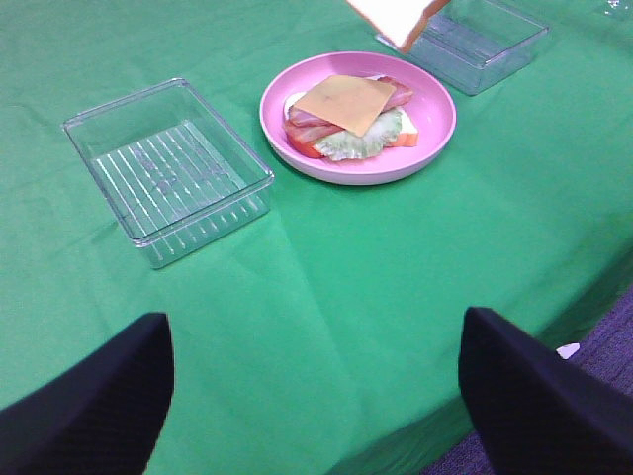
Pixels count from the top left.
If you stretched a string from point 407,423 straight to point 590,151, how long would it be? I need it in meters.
Close to 0.359 m.
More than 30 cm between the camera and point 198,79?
yes
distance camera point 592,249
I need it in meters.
Looks like 0.444 m.
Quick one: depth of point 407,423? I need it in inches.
Around 13.8 in.
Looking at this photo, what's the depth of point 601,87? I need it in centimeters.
Its depth is about 59.9 cm.
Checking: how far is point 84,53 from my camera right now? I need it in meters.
0.654 m, roughly.
